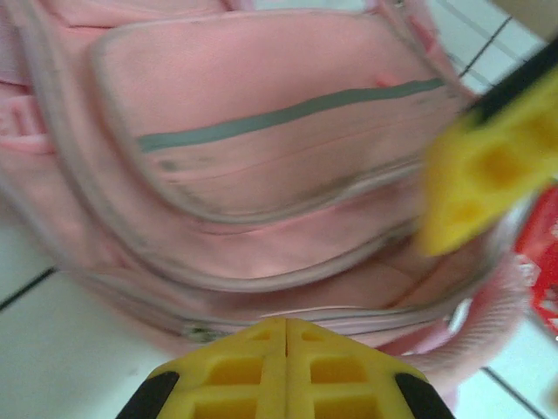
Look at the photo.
Estimate the extra distance from the camera to the spot at pixel column 520, row 291 compared with the spot at pixel column 437, row 201.
A) 0.047m
B) 0.022m

A)

Estimate the extra distance from the camera to the spot at pixel column 273, row 184 compared with the spot at pixel column 469, row 223.
A) 0.049m
B) 0.077m

B)

Estimate the extra distance from the camera to the spot at pixel column 51, row 87 compared with the spot at pixel column 165, row 326.
A) 0.040m
B) 0.012m
C) 0.027m
D) 0.018m

A)

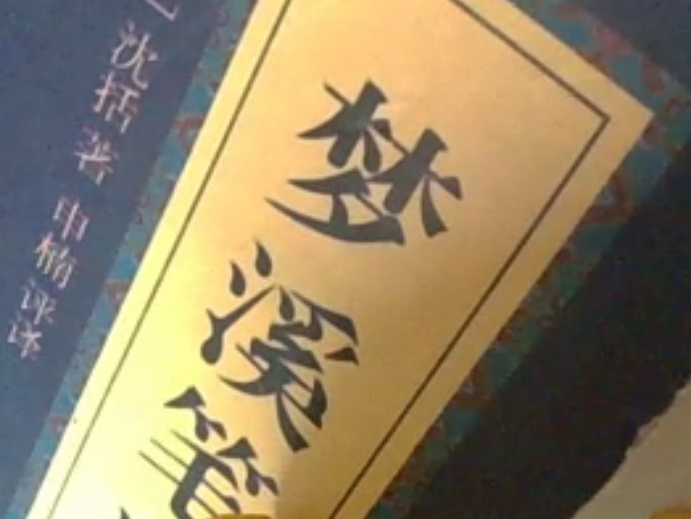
Estimate the extra distance from the camera to the spot at pixel column 112, row 233 compared with the spot at pixel column 600, row 293.

0.025m

